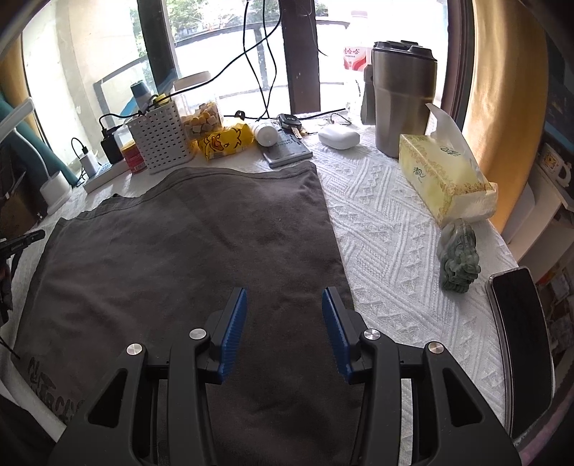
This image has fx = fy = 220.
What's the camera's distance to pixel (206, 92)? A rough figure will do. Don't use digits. twenty-eight centimetres
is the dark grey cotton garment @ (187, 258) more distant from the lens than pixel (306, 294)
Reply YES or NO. YES
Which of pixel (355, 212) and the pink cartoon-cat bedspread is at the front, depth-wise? not in view
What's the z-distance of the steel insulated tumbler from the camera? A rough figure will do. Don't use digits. twenty centimetres
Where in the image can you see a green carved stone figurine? (459, 256)
